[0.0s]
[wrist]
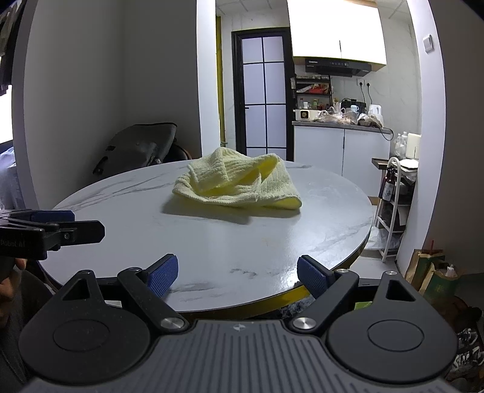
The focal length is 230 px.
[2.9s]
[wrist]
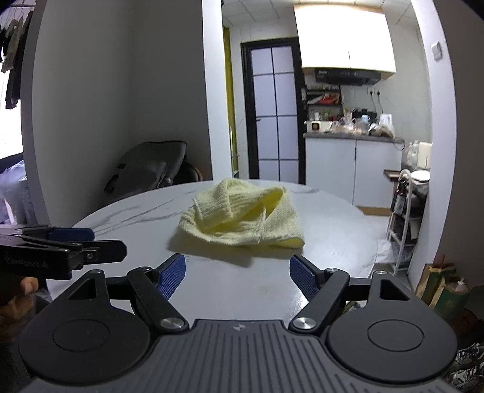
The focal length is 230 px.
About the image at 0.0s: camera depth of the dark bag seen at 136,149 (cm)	86.4
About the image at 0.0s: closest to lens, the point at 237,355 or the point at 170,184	point at 237,355
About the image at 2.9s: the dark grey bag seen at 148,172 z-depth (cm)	89.1
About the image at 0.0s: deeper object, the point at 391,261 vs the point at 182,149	point at 391,261
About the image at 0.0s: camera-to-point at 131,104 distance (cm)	102.8
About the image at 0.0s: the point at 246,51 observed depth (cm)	227.4
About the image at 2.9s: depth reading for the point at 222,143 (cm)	114.3
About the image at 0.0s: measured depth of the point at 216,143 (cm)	119.4
